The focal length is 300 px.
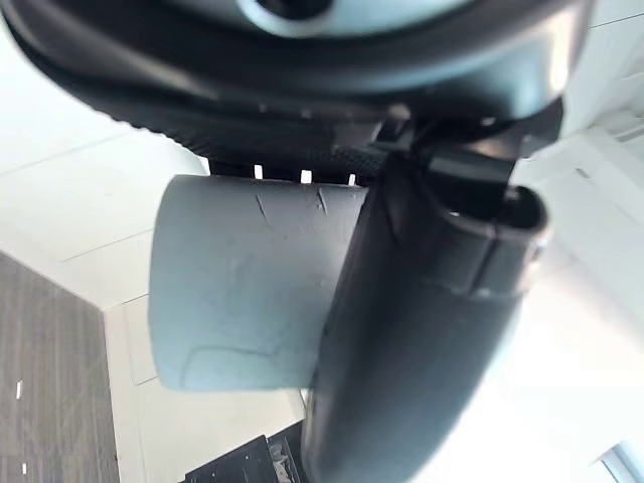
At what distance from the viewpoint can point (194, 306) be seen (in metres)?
0.076

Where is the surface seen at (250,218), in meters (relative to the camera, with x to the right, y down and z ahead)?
(-0.023, -0.009, 0.083)

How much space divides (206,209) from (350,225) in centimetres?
3.9

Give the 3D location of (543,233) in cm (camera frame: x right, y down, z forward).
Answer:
(3.5, -0.3, 5.1)

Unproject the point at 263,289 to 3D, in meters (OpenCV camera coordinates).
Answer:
(-0.019, 0.009, 0.078)

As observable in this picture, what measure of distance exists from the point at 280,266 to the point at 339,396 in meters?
0.035

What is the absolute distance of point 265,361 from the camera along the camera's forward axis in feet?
0.254

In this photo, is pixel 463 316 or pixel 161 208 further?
pixel 161 208

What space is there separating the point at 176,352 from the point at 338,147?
63 millimetres

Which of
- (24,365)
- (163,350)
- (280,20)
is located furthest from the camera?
(24,365)

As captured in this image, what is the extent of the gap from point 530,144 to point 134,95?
0.220 ft

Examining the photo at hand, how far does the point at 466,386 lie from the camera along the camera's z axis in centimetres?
6.0

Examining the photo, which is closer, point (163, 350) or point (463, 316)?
point (463, 316)

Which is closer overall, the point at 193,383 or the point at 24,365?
the point at 193,383

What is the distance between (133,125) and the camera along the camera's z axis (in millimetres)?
61

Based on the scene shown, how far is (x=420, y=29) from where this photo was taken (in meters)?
0.042

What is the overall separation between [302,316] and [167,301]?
0.034 m

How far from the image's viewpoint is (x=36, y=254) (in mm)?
1206

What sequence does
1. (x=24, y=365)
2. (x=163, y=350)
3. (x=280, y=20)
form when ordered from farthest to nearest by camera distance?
(x=24, y=365) → (x=163, y=350) → (x=280, y=20)

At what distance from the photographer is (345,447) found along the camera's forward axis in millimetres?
71

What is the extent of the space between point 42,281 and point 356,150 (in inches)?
64.24

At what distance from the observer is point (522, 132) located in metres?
0.053

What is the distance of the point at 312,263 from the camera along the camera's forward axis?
3.17 inches
